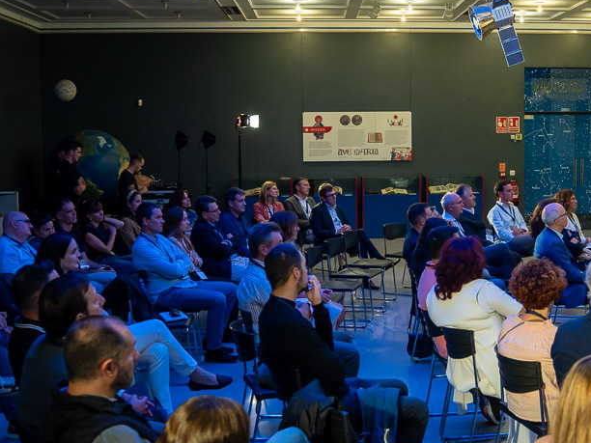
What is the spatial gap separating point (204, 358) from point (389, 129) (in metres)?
8.09

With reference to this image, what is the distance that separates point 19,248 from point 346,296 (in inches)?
140

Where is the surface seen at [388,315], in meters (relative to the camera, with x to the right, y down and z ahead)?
(0.94, 0.93, 7.96)

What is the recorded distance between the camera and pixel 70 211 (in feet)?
26.0

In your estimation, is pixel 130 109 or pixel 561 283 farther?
pixel 130 109

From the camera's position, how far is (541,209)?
677 cm

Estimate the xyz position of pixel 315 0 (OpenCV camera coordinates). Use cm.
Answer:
(30, -322, 1169)

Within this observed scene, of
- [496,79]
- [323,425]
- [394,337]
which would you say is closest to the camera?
[323,425]

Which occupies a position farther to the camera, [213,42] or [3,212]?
[213,42]

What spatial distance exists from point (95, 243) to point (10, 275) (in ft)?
7.26

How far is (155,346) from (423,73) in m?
10.1

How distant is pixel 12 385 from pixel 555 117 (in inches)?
443

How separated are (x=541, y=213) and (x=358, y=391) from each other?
3530mm

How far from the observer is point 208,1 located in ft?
39.5

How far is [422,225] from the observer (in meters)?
7.20

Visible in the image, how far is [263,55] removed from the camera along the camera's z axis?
14.1m

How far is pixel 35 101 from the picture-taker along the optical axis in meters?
14.1

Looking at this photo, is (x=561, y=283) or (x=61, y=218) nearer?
(x=561, y=283)

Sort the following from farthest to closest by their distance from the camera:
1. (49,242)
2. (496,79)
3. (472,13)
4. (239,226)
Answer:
(496,79) → (472,13) → (239,226) → (49,242)

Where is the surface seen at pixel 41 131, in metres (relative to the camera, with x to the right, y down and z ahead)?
(-4.19, -1.52, 14.30)

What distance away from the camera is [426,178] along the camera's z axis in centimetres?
1395

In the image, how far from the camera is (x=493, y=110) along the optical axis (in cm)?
1395

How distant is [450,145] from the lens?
1403 centimetres
